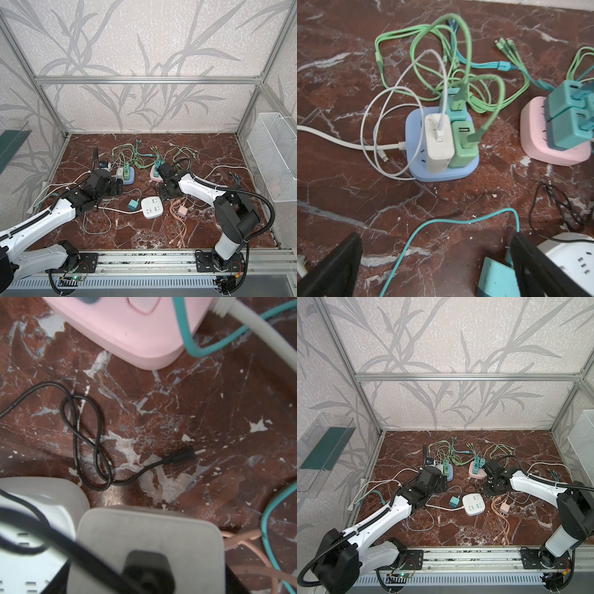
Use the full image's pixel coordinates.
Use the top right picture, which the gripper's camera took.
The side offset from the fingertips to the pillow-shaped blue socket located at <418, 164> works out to 21 mm left.
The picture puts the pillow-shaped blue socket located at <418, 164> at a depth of 214 mm.
